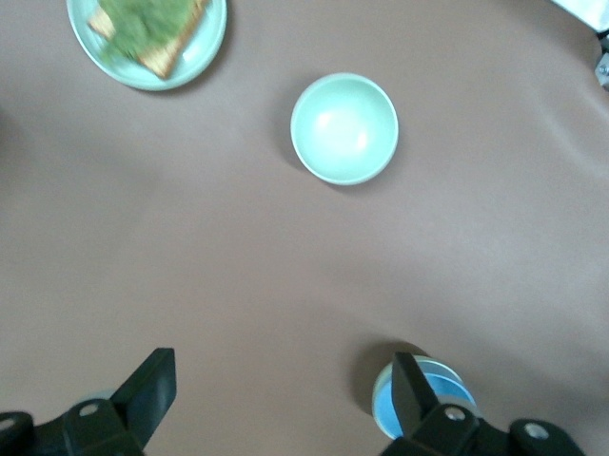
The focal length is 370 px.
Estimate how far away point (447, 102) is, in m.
0.52
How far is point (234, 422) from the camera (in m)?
0.58
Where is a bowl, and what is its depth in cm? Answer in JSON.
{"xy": [343, 127], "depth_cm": 50.9}
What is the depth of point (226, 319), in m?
0.56
